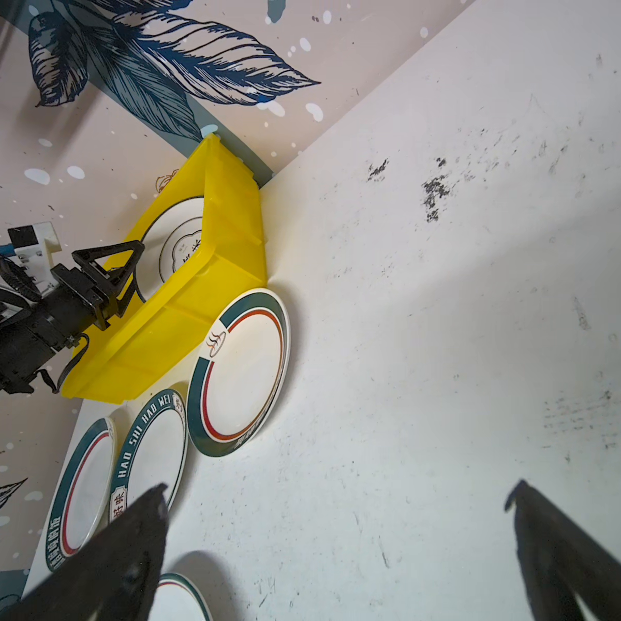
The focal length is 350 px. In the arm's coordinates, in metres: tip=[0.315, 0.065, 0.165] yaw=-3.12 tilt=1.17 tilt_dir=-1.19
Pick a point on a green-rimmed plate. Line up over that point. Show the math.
Green-rimmed plate: pixel (237, 376)
Where the gripper would land: (514, 523)
Gap right in the image ≈ -0.274 m
Gap up in the image ≈ 0.150 m
Image right, in the arm's axes = (cos(yaw), sin(yaw)) = (cos(-3.12), sin(-3.12)) = (-1.000, -0.022)
Image up, in the arm's axes = (-sin(yaw), cos(yaw)) = (0.022, -1.000)
Move = gap right · image right + gap up · image up = -0.274 · (-1.000, -0.022) + 0.150 · (0.022, -1.000) = (0.277, -0.144) m
Goal = tip + move = (0.315, 0.065) + (0.277, -0.144) = (0.592, -0.079) m
Length of the move = √(0.277² + (-0.144)²) = 0.312 m
Lined up to begin with (within 0.02 m)? 0.312 ≥ 0.02, so no
